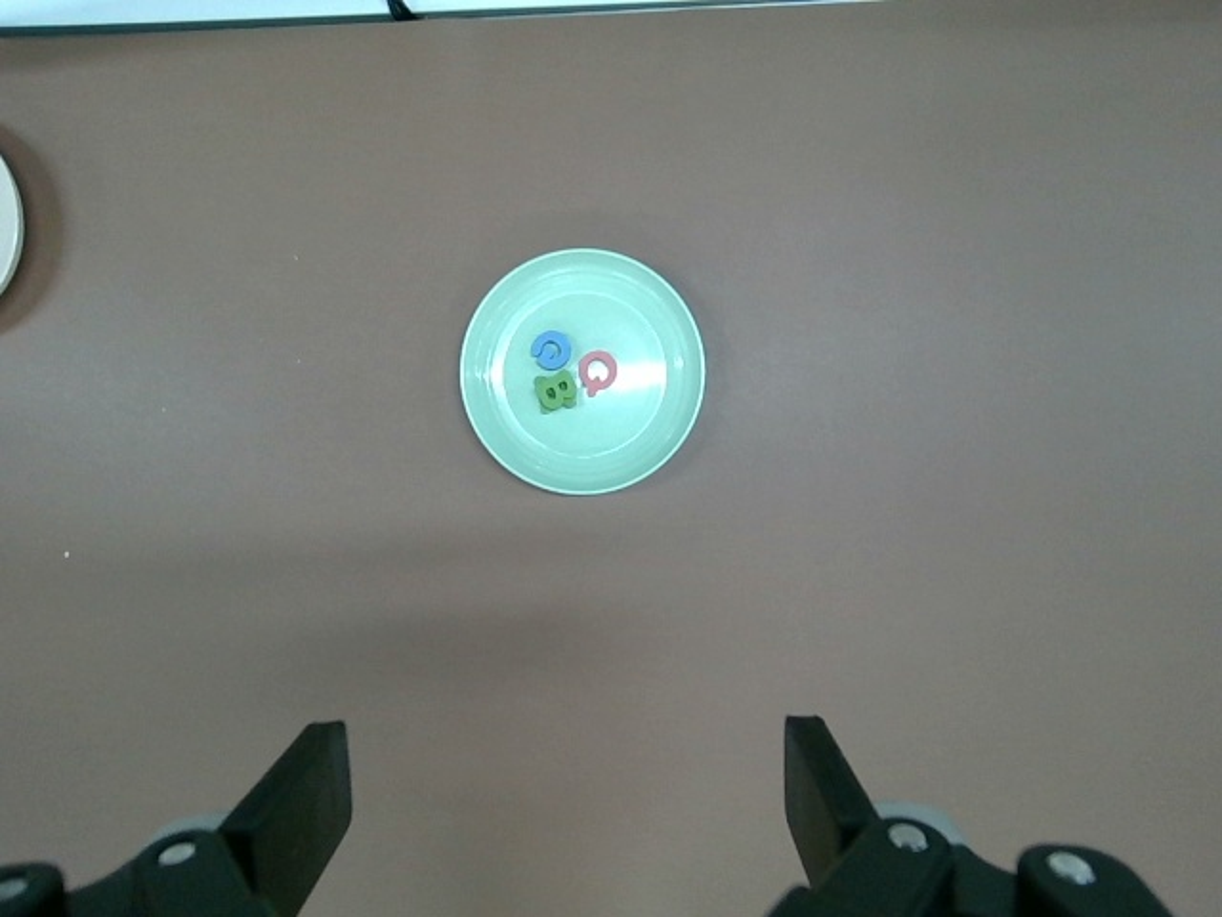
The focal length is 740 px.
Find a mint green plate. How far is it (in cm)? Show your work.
Position in the image: (604, 300)
Opposite edges: (582, 249), (582, 493)
Span in the image = 493 − 249 = 244 px
Actual span ≈ 19.8 cm
Depth = focal length × actual span / span in the image = 740 × 19.8 / 244 = 60.0 cm
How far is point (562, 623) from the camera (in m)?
0.63
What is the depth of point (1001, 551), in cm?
61.9
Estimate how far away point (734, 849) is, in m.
0.63
